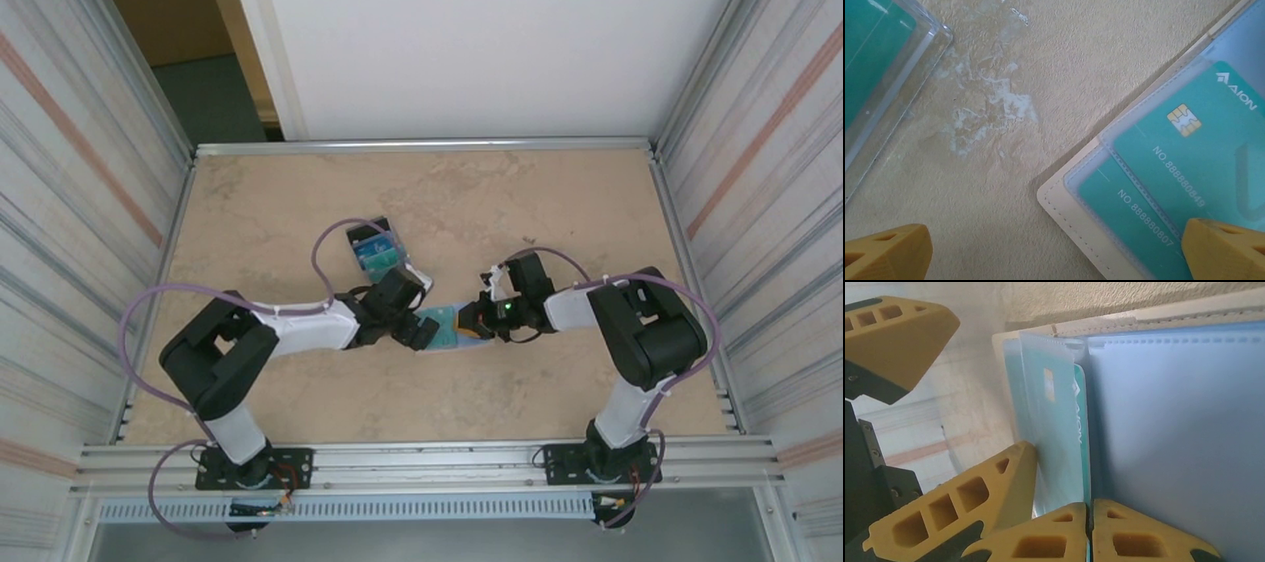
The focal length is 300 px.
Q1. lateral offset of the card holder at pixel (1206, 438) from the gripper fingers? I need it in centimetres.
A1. right: 2.2 cm

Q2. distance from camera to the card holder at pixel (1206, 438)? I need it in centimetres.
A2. 5.9 cm

